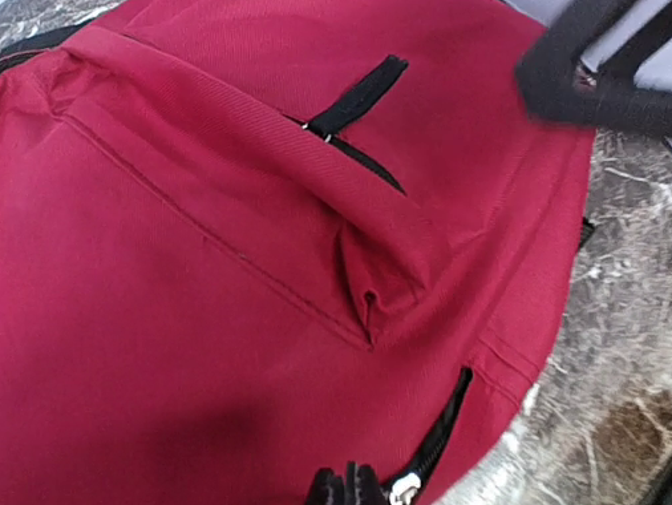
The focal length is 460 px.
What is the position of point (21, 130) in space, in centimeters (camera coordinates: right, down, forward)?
(-16.4, -6.3, 19.3)

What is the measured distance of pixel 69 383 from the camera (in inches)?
5.79

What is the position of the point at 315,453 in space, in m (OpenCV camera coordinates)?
(-0.007, 0.065, 0.138)

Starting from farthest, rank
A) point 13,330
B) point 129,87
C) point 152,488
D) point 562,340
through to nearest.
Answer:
point 562,340 → point 129,87 → point 13,330 → point 152,488

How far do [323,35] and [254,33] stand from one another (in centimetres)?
3.4

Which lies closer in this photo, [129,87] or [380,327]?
[380,327]

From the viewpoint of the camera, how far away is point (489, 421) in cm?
16.3

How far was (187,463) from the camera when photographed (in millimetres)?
136

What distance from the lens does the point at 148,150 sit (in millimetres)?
180

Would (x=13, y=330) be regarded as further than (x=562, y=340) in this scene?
No

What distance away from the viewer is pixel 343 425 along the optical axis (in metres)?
0.142

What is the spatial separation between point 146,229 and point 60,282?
4.3cm

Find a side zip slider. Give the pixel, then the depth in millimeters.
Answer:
(403, 495), 135 millimeters

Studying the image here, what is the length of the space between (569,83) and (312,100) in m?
0.112

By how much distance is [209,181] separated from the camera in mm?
175

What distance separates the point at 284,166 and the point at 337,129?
0.092ft

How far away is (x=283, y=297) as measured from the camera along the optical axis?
15.9 cm

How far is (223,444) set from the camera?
139 mm
